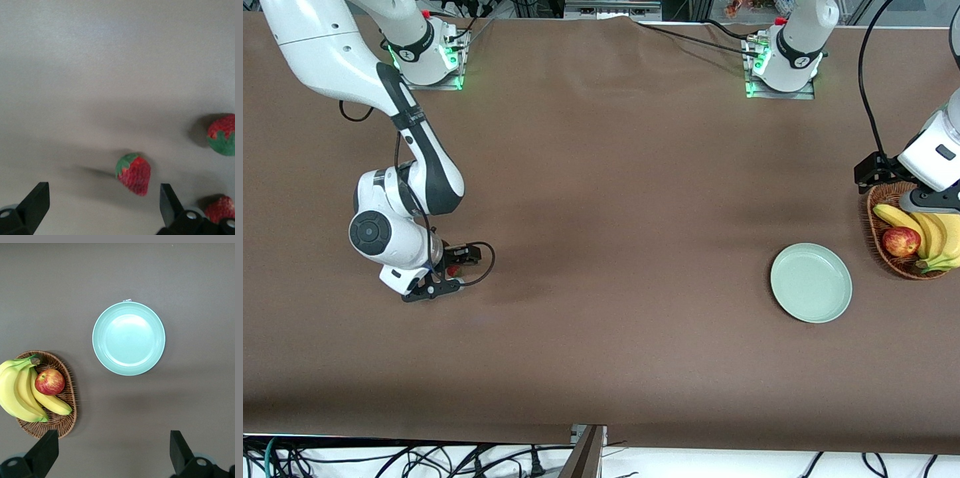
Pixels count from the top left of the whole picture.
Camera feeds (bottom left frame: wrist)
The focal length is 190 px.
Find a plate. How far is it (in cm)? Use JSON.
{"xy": [128, 338], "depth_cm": 52.9}
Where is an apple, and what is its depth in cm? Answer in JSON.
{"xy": [50, 382], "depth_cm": 50.6}
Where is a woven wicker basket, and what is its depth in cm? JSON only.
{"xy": [69, 421], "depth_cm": 57.2}
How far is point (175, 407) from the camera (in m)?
0.549
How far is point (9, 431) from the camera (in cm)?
62.9
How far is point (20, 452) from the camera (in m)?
0.636
